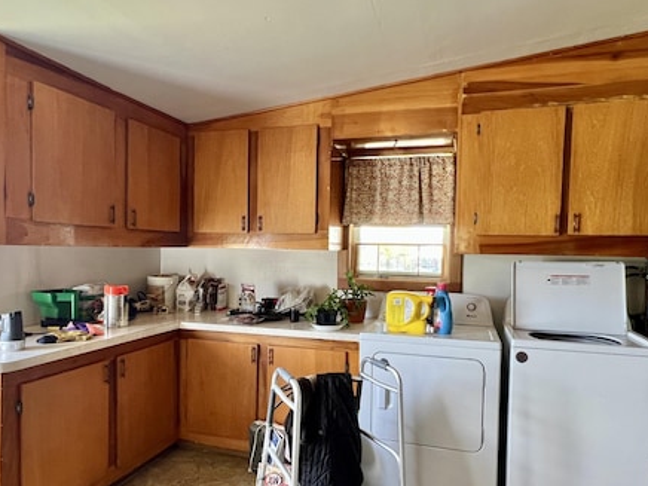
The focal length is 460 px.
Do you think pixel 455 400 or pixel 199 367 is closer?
pixel 455 400

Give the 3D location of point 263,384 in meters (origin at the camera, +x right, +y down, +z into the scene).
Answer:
(-0.37, 0.87, 2.75)

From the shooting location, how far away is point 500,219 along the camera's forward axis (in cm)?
249

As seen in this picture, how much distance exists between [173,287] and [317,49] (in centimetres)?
197

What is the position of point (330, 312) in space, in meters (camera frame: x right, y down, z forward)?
(0.04, 0.43, 2.72)

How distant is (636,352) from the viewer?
2.01 m

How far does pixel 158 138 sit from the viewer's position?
297cm

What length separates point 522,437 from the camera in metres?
2.15

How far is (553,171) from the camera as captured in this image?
241 centimetres

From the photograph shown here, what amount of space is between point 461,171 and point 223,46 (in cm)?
140

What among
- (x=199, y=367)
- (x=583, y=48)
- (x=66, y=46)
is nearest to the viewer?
(x=66, y=46)

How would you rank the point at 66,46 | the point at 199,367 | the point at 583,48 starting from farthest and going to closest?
the point at 199,367 → the point at 583,48 → the point at 66,46

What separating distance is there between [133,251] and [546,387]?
2.80 m

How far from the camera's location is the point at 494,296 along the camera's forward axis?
2870 mm

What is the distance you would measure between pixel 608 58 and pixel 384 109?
1.17 m

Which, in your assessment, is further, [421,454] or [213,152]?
[213,152]

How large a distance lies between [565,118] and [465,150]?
508mm

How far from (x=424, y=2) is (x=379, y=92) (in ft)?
3.20

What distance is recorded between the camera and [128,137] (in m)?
2.71

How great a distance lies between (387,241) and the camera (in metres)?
3.20

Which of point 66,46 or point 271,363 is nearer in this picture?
point 66,46

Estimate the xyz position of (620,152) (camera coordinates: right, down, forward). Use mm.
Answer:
(1483, -447, 2312)

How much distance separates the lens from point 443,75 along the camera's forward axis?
8.83ft
